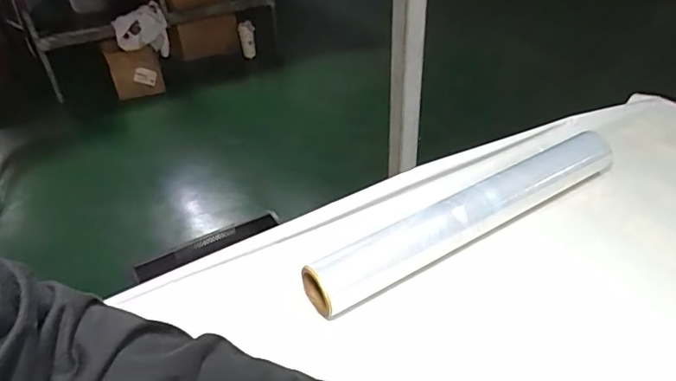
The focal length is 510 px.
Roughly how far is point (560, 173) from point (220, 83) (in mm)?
2169

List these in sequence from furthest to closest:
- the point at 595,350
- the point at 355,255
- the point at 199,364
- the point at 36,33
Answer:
the point at 36,33 > the point at 595,350 > the point at 355,255 > the point at 199,364

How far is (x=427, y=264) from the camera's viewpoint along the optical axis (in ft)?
2.067

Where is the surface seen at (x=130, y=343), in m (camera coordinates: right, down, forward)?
(-0.120, 0.089, 0.297)

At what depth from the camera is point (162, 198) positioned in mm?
1738

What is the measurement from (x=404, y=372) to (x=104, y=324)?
0.497 metres

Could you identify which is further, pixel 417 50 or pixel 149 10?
pixel 149 10

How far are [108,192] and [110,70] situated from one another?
75.4 centimetres

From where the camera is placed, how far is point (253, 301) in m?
0.707

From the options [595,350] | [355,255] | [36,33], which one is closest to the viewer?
[355,255]

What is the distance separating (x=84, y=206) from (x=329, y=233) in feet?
4.795

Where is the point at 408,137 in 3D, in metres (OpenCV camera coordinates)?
(0.097, -0.073, 0.705)

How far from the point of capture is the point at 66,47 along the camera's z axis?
217.6cm

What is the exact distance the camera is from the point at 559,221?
2.365 ft

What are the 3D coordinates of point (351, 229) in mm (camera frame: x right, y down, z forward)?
(19, 57, 735)

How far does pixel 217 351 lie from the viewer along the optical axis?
34.5 centimetres

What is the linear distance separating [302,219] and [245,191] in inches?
58.86

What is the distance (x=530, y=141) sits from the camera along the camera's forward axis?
2.763ft

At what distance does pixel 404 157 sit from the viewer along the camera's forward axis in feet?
2.357

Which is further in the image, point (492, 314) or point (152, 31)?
point (152, 31)

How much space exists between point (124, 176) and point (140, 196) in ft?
0.428

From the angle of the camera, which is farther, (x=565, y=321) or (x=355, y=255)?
(x=565, y=321)

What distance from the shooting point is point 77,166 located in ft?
6.446
